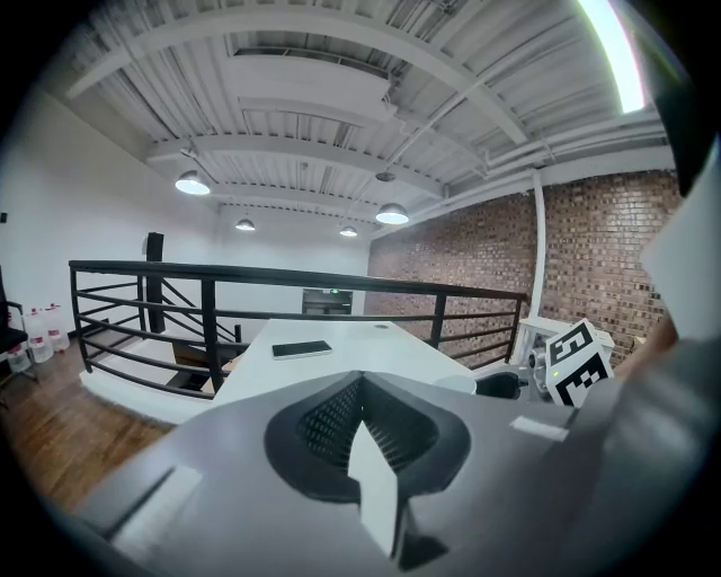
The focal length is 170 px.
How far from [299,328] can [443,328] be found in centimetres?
301.8

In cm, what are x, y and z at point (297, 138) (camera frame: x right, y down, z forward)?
(-95.8, -232.5, 204.7)

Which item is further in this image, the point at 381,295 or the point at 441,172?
the point at 381,295

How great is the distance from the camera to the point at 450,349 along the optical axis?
9.103 ft

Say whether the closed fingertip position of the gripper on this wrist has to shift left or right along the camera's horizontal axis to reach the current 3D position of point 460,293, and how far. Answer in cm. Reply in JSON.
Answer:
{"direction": "right", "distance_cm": 73.1}

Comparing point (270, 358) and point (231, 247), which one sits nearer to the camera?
point (270, 358)

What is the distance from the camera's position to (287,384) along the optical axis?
0.30 meters

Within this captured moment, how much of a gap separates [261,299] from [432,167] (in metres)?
5.69

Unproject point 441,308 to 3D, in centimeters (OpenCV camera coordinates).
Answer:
(57.9, 14.7, 114.2)

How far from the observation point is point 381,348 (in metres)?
0.54

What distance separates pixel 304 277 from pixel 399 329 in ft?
1.69

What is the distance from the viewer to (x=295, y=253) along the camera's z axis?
219.25 inches

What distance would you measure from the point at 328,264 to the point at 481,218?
4817 mm

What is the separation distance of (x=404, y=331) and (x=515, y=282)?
2205mm

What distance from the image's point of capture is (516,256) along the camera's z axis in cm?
180.9

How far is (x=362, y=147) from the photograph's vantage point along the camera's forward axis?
2256 mm

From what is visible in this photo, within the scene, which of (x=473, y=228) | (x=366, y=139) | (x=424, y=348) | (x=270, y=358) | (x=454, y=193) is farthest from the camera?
(x=454, y=193)

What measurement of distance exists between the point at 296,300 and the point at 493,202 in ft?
18.89

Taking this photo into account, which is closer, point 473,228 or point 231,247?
point 473,228

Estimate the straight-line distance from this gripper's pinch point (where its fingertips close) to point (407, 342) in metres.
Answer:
0.55

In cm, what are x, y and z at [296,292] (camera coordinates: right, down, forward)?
(-212.9, 16.2, 555.5)

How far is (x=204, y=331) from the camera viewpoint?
2.204 ft

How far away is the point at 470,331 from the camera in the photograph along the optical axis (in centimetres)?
244.1

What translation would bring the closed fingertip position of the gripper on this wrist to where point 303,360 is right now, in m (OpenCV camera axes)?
(-0.155, 0.137, 0.305)

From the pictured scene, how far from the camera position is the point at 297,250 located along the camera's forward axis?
5.58 m

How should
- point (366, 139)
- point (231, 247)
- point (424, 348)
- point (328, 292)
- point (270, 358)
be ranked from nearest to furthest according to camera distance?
point (270, 358), point (424, 348), point (366, 139), point (231, 247), point (328, 292)

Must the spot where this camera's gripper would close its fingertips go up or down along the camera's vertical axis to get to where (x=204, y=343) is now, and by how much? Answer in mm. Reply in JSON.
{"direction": "down", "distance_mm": 236}
